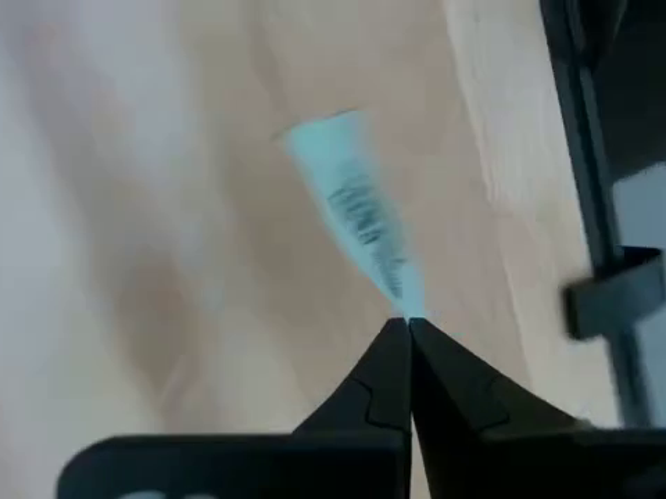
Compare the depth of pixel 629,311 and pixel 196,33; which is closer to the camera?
pixel 196,33
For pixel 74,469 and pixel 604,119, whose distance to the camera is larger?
pixel 604,119
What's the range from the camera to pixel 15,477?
approx. 13.0cm
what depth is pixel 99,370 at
approx. 13.4cm
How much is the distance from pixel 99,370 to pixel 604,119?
approx. 20.7cm
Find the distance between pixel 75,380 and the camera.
approx. 13.3cm
